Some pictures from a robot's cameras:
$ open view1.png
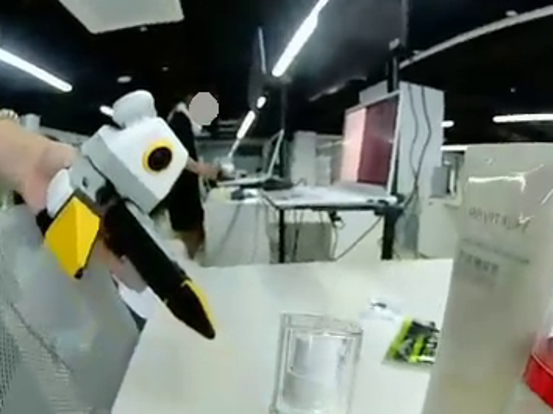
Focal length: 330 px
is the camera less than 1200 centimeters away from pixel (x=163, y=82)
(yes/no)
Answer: Yes
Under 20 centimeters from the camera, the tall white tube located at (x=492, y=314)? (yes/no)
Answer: Yes
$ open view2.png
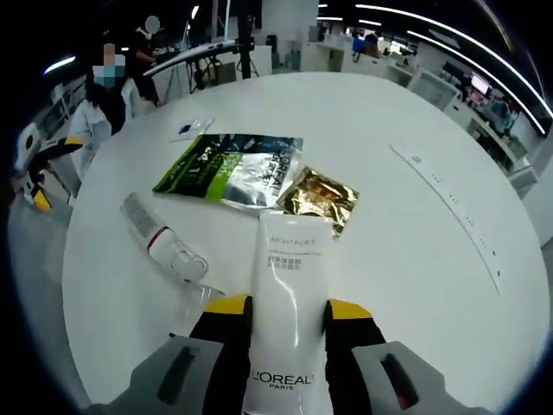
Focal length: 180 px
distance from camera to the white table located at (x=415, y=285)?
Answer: 12.7 centimeters
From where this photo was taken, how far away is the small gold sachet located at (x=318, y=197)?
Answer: 17.3 centimeters
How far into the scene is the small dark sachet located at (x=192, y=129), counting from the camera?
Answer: 25.3 centimeters
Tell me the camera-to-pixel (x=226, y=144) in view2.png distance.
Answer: 21.7 centimeters
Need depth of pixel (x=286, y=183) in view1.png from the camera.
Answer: 96.4 centimeters
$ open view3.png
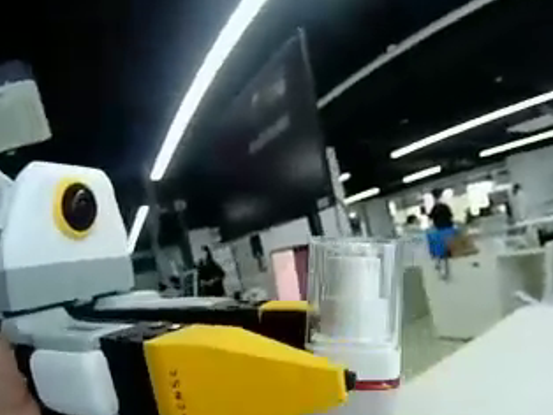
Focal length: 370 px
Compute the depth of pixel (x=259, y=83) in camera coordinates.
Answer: 83.0 centimeters
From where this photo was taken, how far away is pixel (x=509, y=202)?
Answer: 473.0 centimeters
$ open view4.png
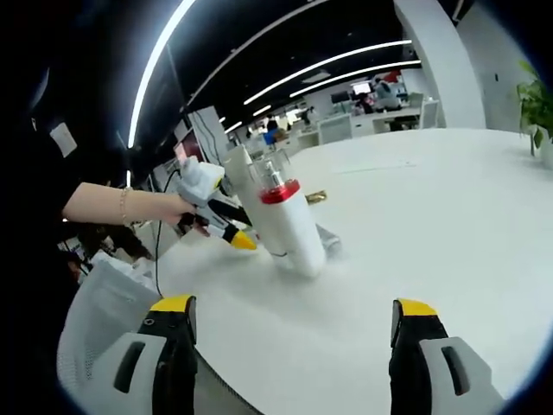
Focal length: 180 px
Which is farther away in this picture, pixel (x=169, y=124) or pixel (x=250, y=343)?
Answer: Pixel (x=169, y=124)
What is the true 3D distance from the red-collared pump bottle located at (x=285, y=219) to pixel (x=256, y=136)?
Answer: 348.8 centimeters
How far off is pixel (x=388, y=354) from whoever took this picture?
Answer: 10.9 centimeters
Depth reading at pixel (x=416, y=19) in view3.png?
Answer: 281.3 centimeters
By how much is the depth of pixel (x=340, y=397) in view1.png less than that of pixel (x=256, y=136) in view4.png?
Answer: 318.0 centimeters
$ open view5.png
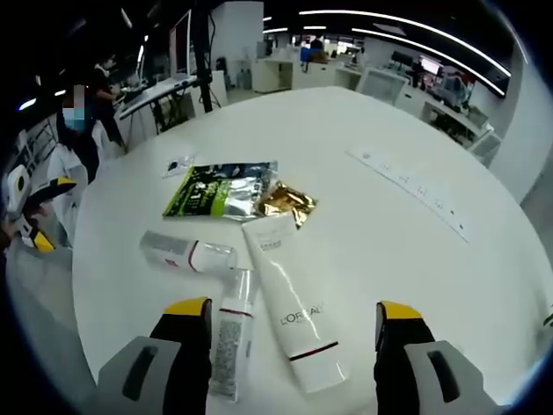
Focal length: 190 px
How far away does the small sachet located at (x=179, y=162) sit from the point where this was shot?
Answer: 33.0 centimeters
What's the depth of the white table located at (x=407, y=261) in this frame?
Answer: 18.1 centimeters
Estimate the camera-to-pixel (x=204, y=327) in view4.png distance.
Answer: 21.4 centimeters
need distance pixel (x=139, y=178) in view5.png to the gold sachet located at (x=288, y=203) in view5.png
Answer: 32.1 centimeters
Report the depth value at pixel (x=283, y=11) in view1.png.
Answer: 307.2 centimeters
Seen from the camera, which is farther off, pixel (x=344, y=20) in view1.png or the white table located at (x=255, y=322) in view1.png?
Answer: Pixel (x=344, y=20) in view1.png
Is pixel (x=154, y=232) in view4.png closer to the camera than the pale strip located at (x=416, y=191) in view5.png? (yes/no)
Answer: No
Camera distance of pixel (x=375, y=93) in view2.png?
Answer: 40.1 centimeters
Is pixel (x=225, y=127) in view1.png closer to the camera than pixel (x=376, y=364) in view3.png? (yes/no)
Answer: No
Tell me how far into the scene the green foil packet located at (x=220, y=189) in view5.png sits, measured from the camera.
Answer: 26.1 centimeters
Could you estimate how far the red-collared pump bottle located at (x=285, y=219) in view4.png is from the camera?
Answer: 19.4 centimeters
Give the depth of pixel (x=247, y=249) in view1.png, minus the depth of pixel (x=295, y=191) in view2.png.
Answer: 177.8 centimeters
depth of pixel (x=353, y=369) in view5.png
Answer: 11.1 centimeters
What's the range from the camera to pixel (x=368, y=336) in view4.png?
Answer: 13.6 centimeters
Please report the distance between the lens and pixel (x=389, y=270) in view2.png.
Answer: 13.7 centimeters
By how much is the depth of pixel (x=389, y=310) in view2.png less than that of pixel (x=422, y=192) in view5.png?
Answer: 14.2 centimeters
